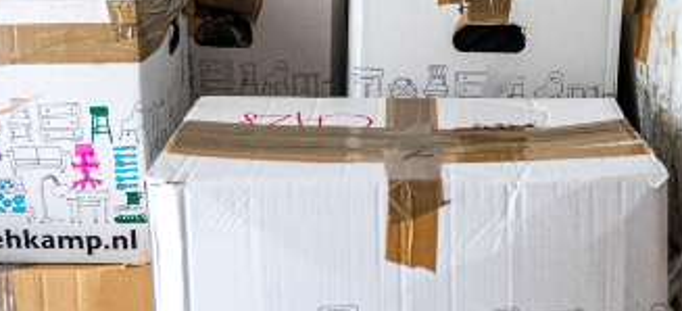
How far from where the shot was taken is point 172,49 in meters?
1.38

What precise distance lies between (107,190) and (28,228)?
0.11 metres

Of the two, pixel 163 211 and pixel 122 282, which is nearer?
pixel 163 211

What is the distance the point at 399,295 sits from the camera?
3.21 feet

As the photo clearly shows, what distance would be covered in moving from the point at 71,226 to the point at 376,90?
1.29ft

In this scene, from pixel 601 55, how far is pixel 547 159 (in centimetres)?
39

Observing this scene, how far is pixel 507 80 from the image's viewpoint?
1371 mm

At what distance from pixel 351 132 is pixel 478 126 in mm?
134

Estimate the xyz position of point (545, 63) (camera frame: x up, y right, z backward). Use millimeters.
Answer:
(115, 257, -1364)

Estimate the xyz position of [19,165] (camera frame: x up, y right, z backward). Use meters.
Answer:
(-0.01, -0.35, -1.28)

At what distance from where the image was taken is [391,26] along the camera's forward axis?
137 centimetres

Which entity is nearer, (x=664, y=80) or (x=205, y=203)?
(x=205, y=203)

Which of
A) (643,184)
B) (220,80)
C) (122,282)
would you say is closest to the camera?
(643,184)

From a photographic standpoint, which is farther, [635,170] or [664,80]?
[664,80]

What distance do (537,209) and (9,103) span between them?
0.62 metres

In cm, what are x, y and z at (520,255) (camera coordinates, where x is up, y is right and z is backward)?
(-9, 16, -97)

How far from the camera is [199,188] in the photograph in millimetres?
980

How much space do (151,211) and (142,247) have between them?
30 centimetres

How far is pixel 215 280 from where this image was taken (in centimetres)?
99

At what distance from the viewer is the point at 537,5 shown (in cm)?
135

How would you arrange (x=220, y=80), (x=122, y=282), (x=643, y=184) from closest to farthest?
(x=643, y=184) → (x=122, y=282) → (x=220, y=80)

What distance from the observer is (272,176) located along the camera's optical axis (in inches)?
39.2

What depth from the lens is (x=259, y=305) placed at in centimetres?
99
